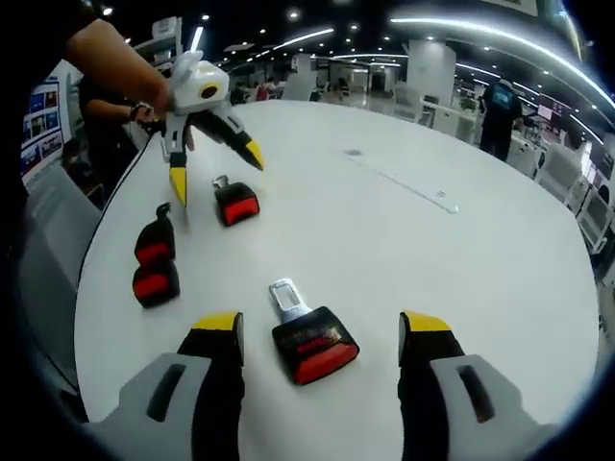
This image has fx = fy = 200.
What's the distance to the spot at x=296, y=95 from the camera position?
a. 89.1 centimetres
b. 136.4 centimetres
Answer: b
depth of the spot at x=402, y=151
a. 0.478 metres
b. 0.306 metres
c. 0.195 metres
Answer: a
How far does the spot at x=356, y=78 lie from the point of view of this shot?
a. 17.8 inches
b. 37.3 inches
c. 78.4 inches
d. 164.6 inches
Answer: d
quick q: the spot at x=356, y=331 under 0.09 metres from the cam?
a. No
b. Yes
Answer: a
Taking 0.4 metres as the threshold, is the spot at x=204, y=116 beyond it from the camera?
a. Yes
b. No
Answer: b
